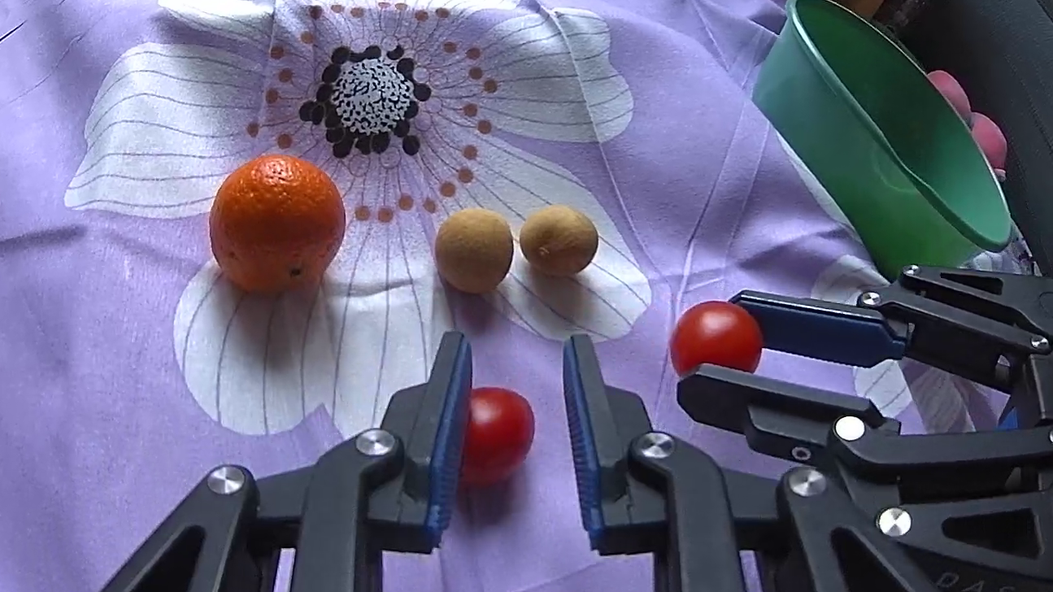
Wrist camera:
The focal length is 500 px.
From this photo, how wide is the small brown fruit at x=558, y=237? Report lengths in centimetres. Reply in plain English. The small brown fruit at x=558, y=237 is approximately 2.6 centimetres in width.
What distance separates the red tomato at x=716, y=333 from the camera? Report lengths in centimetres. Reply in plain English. Seen from the camera, the red tomato at x=716, y=333 lies at a depth of 12.6 centimetres.
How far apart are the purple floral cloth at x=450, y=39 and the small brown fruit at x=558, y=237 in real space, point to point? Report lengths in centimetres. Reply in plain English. The segment joining the purple floral cloth at x=450, y=39 and the small brown fruit at x=558, y=237 has a length of 10.0 centimetres.
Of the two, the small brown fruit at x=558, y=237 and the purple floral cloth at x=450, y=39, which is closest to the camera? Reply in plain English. Between the small brown fruit at x=558, y=237 and the purple floral cloth at x=450, y=39, the one that comes first in depth is the small brown fruit.
